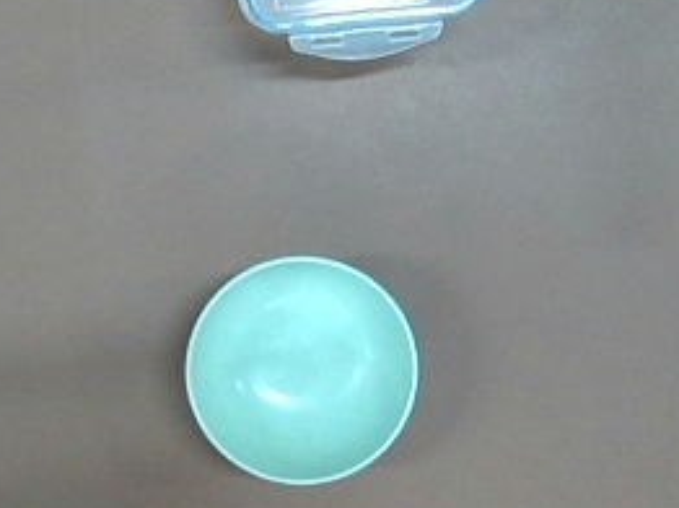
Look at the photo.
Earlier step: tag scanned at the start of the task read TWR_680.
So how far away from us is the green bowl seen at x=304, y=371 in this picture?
62.0 centimeters.
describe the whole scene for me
A round, light green bowl with a pale rim sits on a plain grey-brown surface, seen from above. At the top edge, part of a clear plastic container or lid with a blue edge and a clip-style flap is cut off by the frame.
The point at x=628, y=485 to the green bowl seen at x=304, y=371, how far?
21.8 centimeters.
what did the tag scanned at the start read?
The tag read TWR_680.
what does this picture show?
A mint-green bowl on a plain grey-brown surface, with part of a clear, blue-edged plastic container or lid at the top edge.
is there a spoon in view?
No, no spoon.
